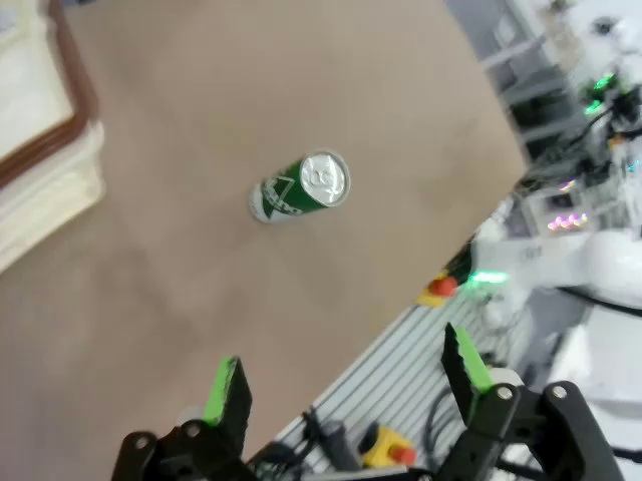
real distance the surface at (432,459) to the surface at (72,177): 0.86 metres
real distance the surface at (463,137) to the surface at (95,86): 0.63 metres
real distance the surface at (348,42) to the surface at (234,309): 0.45 metres
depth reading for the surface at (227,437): 0.10 metres
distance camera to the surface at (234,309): 0.40 metres
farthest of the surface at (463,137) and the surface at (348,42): the surface at (463,137)
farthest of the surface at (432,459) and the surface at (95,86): the surface at (432,459)
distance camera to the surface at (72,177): 0.21 metres
